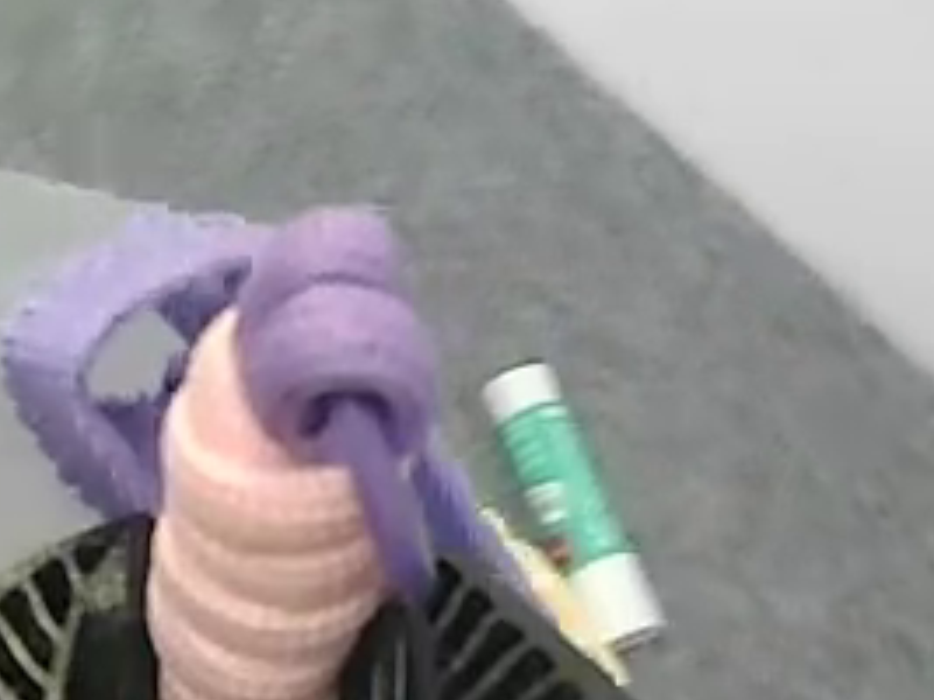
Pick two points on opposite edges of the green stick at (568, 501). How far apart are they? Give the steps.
Actual span ~ 8.7 cm
Edges: (508, 368), (633, 645)
Apparent span = sqrt((633 - 508)**2 + (645 - 368)**2) = 304 px
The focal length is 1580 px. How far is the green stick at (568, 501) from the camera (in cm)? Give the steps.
Distance = focal length * actual span / apparent span = 1580 * 8.7 / 304 = 45.2 cm
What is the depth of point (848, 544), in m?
0.472
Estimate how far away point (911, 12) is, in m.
0.464
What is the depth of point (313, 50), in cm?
53.0
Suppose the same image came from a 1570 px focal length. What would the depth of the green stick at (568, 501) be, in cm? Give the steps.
Distance = focal length * actual span / apparent span = 1570 * 8.7 / 304 = 44.9 cm
